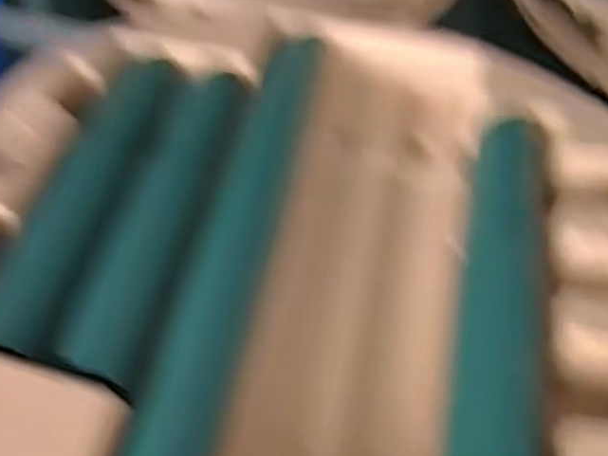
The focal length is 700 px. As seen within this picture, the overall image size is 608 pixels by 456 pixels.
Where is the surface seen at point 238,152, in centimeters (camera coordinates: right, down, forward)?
(-3.2, -3.6, 33.6)

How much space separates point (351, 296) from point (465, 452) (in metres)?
0.080

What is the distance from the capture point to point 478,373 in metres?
0.271

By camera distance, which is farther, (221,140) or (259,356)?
(221,140)

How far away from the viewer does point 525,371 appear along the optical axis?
0.266 m

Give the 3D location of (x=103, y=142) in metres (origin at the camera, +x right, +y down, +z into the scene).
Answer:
(-0.091, -0.039, 0.310)

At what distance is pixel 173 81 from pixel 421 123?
0.430 ft

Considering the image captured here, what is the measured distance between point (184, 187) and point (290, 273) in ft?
0.200

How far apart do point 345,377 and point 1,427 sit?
5.15 inches

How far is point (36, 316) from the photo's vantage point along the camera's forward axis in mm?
249

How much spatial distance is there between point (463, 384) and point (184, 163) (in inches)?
5.94

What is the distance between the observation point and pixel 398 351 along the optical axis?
0.950 feet

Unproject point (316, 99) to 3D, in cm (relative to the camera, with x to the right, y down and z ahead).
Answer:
(0.5, -6.9, 38.1)

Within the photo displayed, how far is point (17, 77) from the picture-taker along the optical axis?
324mm

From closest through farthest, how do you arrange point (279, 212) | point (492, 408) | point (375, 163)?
point (492, 408) → point (279, 212) → point (375, 163)

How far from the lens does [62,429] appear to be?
0.216 meters

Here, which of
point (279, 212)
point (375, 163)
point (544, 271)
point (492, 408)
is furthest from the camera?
point (375, 163)

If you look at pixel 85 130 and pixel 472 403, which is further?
pixel 85 130

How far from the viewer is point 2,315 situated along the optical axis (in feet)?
0.807

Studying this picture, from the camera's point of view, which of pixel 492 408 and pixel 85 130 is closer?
pixel 492 408

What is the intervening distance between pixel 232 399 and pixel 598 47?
0.411 metres

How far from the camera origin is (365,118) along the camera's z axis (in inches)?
14.97

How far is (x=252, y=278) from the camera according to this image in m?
0.292
